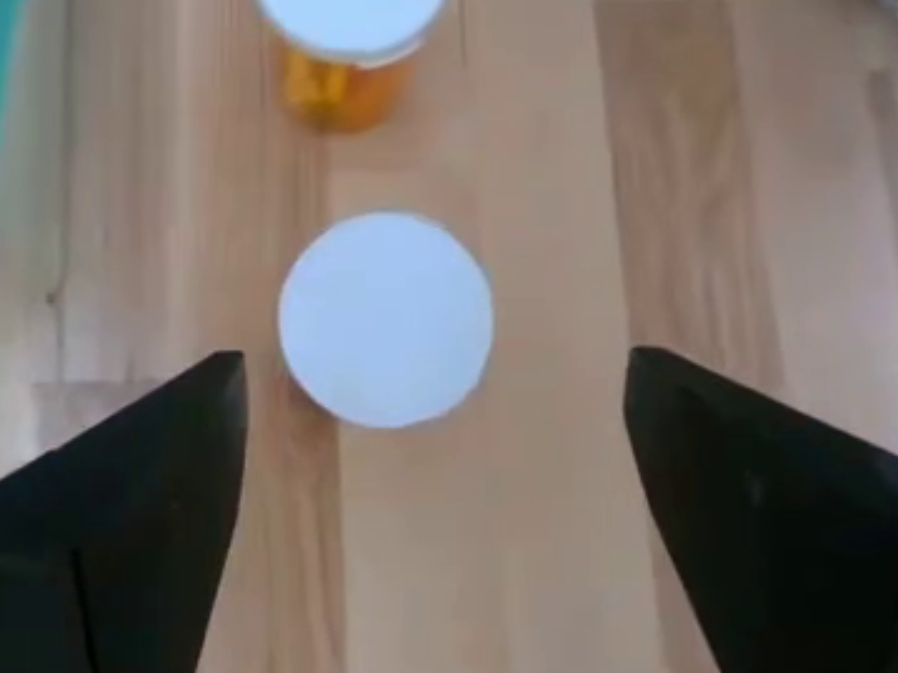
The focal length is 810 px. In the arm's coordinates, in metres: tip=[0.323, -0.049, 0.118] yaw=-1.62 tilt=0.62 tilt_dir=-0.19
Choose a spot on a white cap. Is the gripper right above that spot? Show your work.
White cap: pixel (386, 318)
Spot straight below the gripper: (393, 417)
Gap right in the image ≈ -0.002 m
Gap up in the image ≈ 0.020 m
Image right, in the arm's axes = (cos(yaw), sin(yaw)) = (cos(-1.62), sin(-1.62)) = (-0.049, -0.999)
Image up, in the arm's axes = (-sin(yaw), cos(yaw)) = (0.999, -0.049)
Move = gap right · image right + gap up · image up = -0.002 · (-0.049, -0.999) + 0.020 · (0.999, -0.049) = (0.020, 0.001) m
Target = tip + move = (0.323, -0.049) + (0.020, 0.001) = (0.343, -0.048) m
Distance to move = √(0.020² + 0.001²) = 0.02002 m
Lined up (within 0.02 m)? 0.02002 ≥ 0.02, so no
